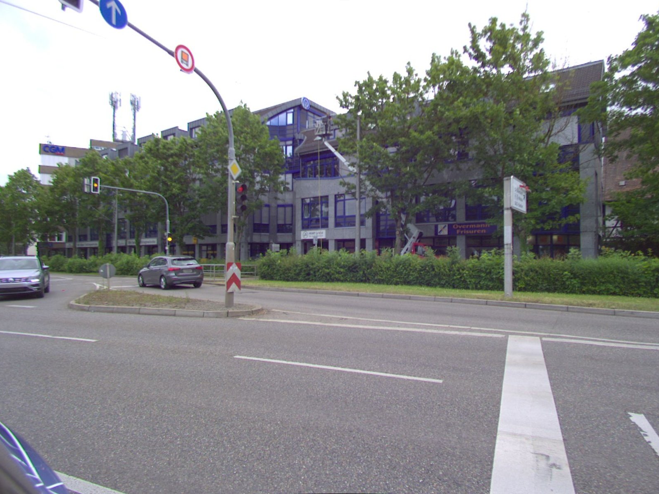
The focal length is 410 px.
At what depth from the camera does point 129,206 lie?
1755 inches

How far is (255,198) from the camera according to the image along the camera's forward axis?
37.3 metres

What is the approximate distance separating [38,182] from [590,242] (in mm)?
74632

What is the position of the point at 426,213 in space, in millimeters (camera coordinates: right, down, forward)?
(7141, -2400, 29730)

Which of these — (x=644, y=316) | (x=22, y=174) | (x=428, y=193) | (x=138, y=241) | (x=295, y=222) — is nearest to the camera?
(x=644, y=316)

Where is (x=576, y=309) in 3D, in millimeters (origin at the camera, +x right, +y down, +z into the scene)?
(6072, 1485, 9826)

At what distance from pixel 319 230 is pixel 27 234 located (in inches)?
2149

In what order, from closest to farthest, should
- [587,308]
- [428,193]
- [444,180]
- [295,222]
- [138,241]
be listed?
[587,308]
[428,193]
[444,180]
[295,222]
[138,241]

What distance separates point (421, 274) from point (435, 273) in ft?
2.34

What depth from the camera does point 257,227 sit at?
42.4 meters

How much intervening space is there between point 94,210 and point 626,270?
54.8 meters

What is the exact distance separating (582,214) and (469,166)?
7434mm

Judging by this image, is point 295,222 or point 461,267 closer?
point 461,267

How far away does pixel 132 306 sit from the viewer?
37.8 feet

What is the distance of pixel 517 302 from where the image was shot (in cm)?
1070

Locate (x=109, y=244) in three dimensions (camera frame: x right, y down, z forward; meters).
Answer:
(-31.09, -0.33, 59.63)

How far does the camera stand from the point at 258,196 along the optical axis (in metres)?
37.3

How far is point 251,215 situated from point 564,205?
2319 centimetres

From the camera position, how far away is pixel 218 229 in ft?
144

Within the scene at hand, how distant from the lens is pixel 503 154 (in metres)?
20.9

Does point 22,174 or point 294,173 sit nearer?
point 294,173

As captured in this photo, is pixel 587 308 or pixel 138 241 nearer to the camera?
pixel 587 308

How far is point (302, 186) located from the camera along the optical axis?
36.8 m
